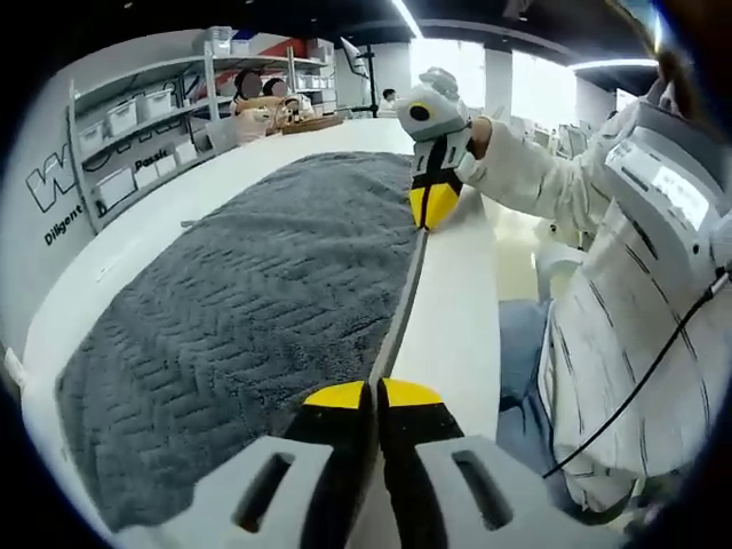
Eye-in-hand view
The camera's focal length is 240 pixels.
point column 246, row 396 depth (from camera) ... 11.2 centimeters
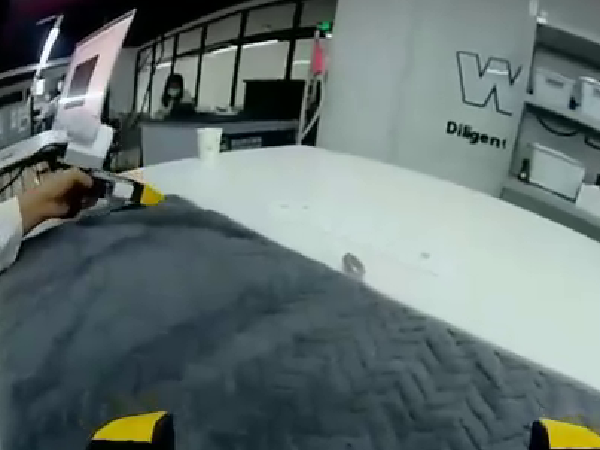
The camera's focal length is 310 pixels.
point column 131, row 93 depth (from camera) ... 621.6 centimeters
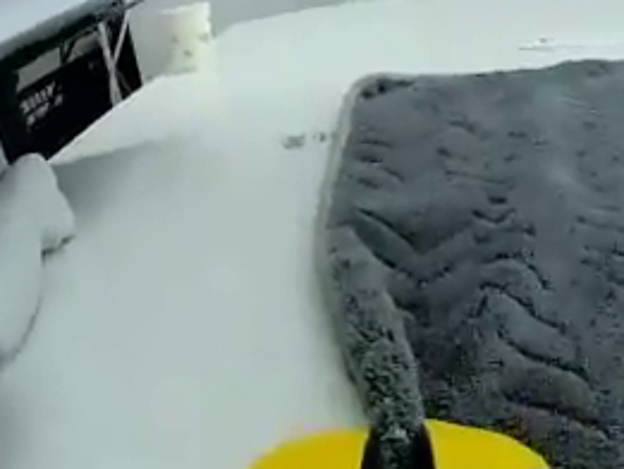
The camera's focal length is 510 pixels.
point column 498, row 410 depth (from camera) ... 11.5 centimeters
